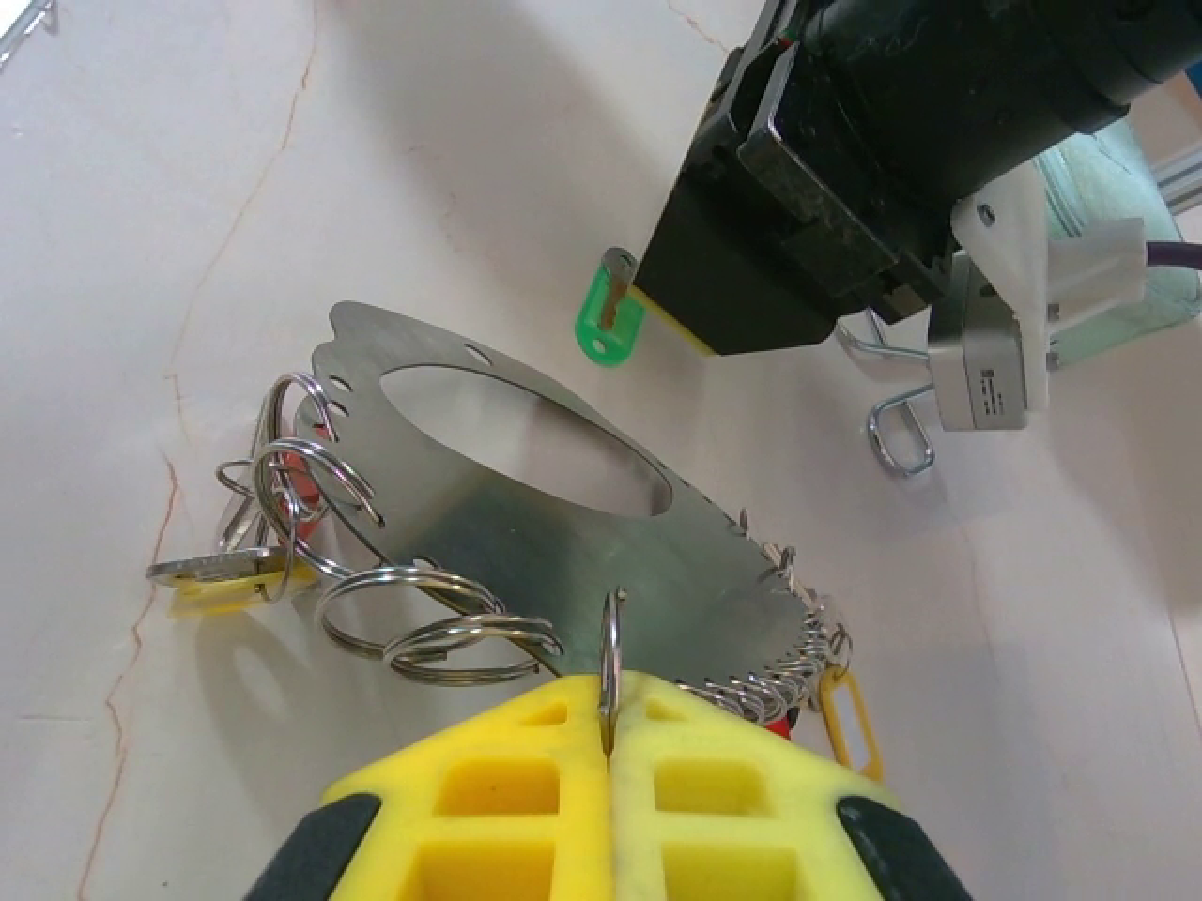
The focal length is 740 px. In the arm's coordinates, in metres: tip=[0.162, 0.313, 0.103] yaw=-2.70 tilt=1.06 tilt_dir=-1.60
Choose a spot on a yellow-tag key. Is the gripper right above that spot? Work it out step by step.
Yellow-tag key: pixel (211, 573)
Spot straight below the gripper: (336, 737)
Error right in the image ≈ -0.034 m
Error up in the image ≈ 0.029 m
Image right, in the arm's axes = (cos(yaw), sin(yaw)) = (cos(-2.70), sin(-2.70)) = (-0.904, -0.427)
Image up, in the arm's axes = (-sin(yaw), cos(yaw)) = (0.427, -0.904)
Move = error right × image right + error up × image up = -0.034 × (-0.904, -0.427) + 0.029 × (0.427, -0.904) = (0.043, -0.012) m
Target = tip + move = (0.162, 0.313) + (0.043, -0.012) = (0.205, 0.301) m
Length of the move = √(0.043² + (-0.012)²) = 0.045 m
Lined up (within 0.02 m)? 0.045 ≥ 0.02, so no
